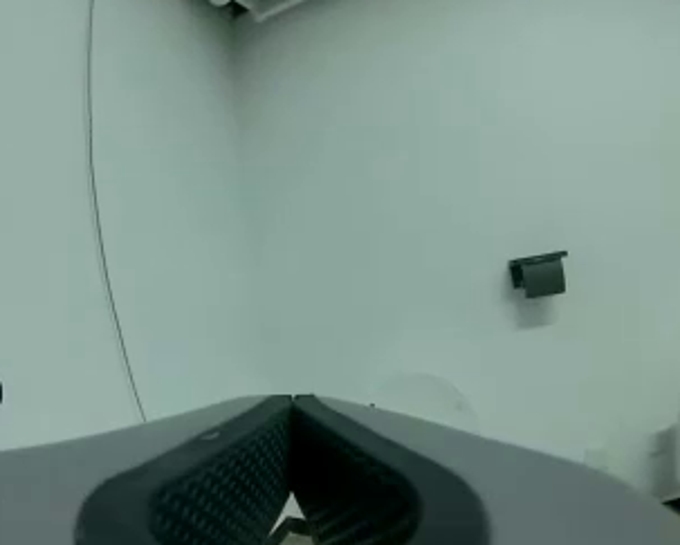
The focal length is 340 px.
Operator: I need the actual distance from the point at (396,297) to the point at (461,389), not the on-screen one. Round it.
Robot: approximately 41 cm
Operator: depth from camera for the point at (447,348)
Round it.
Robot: approximately 121 cm
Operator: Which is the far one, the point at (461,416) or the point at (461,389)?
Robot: the point at (461,389)
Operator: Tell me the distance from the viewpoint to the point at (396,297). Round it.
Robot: approximately 127 cm
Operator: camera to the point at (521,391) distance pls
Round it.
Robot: approximately 111 cm
